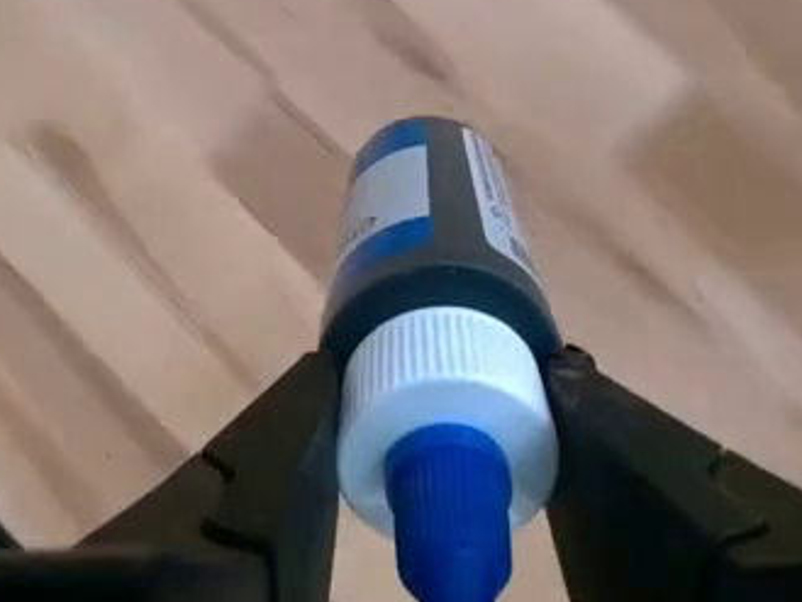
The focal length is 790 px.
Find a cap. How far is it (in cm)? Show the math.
Position in the image: (444, 466)
Opposite edges: (398, 550), (508, 550)
Apparent size = 508 - 398 = 110 px
Real size ≈ 1.1 cm
Distance = focal length * real size / apparent size = 790 * 1.1 / 110 = 7.9 cm
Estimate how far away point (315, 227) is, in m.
0.270
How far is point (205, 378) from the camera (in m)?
0.290
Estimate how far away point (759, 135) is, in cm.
22.8
